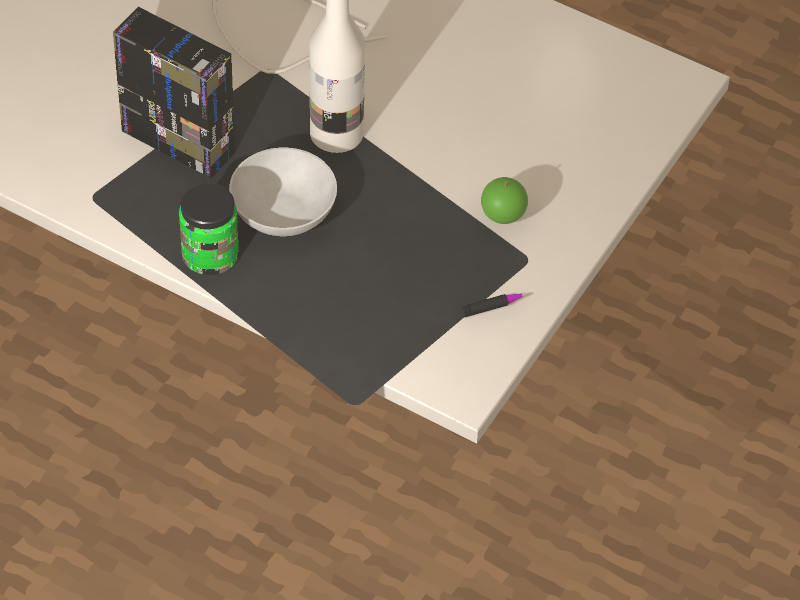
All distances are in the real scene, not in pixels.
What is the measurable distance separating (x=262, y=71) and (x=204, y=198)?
14.05 inches

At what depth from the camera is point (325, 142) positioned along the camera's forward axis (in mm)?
3644

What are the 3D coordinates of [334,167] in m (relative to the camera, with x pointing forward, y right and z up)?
(3.639, -0.092, 0.186)

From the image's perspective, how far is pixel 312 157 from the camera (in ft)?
11.764

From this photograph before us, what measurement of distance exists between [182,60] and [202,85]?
4.4 cm

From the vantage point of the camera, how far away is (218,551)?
14.202 feet

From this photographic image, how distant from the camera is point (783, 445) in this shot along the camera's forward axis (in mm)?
4489

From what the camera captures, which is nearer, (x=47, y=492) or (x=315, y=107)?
(x=315, y=107)

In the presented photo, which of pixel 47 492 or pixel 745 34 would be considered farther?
pixel 745 34

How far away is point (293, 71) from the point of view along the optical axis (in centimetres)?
375.0

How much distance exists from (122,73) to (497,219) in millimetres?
553

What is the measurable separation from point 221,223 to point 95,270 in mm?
1293

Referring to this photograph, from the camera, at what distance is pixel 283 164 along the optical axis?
11.824 ft

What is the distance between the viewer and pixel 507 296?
137.26 inches

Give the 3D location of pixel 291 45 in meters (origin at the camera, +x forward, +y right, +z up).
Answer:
(3.781, -0.158, 0.371)

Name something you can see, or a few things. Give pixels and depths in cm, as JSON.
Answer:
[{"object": "box", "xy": [175, 91], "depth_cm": 352.2}, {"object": "bowl", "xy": [283, 191], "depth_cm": 360.4}]

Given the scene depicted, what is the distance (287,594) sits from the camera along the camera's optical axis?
428.1cm

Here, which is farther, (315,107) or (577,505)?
(577,505)
